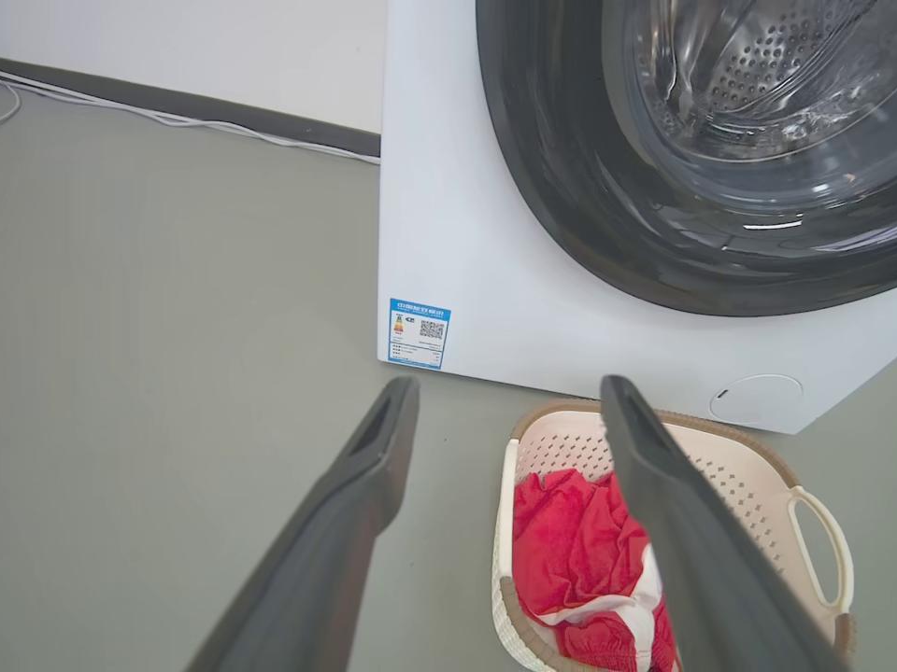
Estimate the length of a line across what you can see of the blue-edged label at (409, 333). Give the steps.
Physical size ≈ 6.6 cm
Edges: (389, 329), (445, 340)
Apparent size = √((445 - 389)² + (340 - 329)²) = 57 px
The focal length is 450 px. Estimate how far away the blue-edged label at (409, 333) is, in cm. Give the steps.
Distance from the camera = focal length × physical size / apparent size = 450 × 6.6 / 57 = 52.1 cm
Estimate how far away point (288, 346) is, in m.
0.587
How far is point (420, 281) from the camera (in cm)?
46.9
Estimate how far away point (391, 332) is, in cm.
52.9
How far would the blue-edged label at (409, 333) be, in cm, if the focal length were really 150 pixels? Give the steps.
Distance from the camera = focal length × physical size / apparent size = 150 × 6.6 / 57 = 17.4 cm
